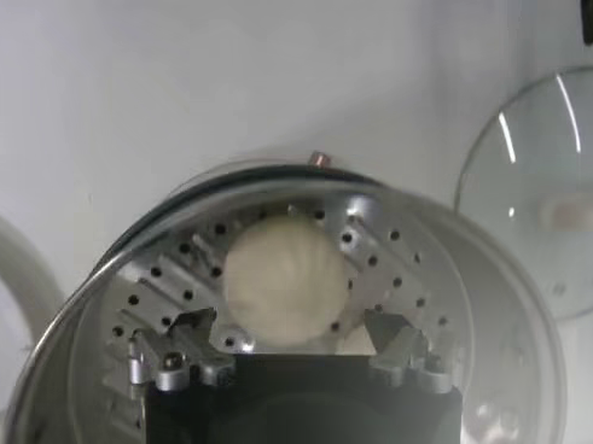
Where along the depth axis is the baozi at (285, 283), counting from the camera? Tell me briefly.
The camera is 21.0 cm from the baozi at (285, 283).
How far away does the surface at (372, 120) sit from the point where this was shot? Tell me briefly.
It's about 39.2 cm away.
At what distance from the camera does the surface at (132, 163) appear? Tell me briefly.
Its depth is about 35.2 cm.
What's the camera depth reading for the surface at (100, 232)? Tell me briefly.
About 35.9 cm from the camera.
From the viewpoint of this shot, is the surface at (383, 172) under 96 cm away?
Yes
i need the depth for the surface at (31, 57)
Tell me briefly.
Looks like 31.7 cm.
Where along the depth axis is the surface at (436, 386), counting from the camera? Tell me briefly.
Around 14.8 cm.
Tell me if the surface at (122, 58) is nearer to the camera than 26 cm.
No
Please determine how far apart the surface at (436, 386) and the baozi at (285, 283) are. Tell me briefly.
It comes to 8.9 cm.
